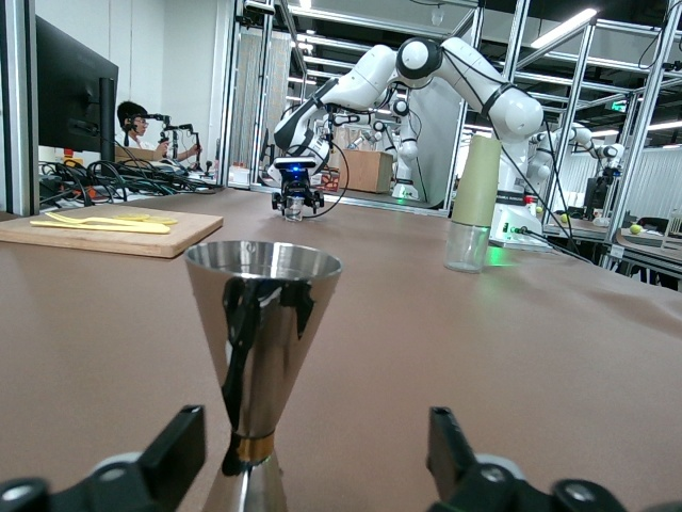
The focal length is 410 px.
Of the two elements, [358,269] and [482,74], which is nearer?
[358,269]

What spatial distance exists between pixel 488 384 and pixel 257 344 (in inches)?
10.02

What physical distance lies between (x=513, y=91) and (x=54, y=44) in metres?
1.23

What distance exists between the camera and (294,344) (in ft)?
0.38

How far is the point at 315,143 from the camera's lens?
111.8 centimetres

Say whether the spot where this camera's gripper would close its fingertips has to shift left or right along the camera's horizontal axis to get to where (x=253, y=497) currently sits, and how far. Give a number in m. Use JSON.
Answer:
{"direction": "left", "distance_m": 0.020}

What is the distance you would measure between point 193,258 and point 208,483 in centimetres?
11.8

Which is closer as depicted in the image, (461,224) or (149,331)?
(149,331)

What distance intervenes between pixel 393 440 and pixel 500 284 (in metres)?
0.49

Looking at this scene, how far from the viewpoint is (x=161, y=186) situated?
1400mm

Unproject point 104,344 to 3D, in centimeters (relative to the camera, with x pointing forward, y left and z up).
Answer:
(29.7, 17.4, -6.0)

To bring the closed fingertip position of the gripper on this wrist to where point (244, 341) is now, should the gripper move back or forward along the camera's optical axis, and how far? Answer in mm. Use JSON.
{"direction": "back", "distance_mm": 55}

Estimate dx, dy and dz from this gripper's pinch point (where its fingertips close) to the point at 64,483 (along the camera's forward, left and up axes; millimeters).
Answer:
(8, 107, -32)

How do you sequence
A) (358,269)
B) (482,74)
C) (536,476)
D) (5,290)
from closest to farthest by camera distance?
1. (536,476)
2. (5,290)
3. (358,269)
4. (482,74)

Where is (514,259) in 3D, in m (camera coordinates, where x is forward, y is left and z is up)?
(0.937, -0.386, 0.002)

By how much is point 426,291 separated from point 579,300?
0.841ft

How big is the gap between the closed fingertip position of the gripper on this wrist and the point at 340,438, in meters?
0.07

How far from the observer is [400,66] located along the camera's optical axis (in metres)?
1.03

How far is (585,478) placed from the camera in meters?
0.22

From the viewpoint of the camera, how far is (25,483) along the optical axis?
100 millimetres

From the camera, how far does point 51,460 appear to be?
18.4 centimetres

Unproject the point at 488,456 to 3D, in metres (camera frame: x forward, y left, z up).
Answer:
(0.227, -0.080, -0.108)

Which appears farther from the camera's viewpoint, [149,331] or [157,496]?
[149,331]

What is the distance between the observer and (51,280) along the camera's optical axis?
0.41 metres

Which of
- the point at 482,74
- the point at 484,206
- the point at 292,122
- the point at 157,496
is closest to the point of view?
the point at 157,496

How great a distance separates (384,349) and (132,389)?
0.638 feet

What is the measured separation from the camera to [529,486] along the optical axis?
10.9 centimetres
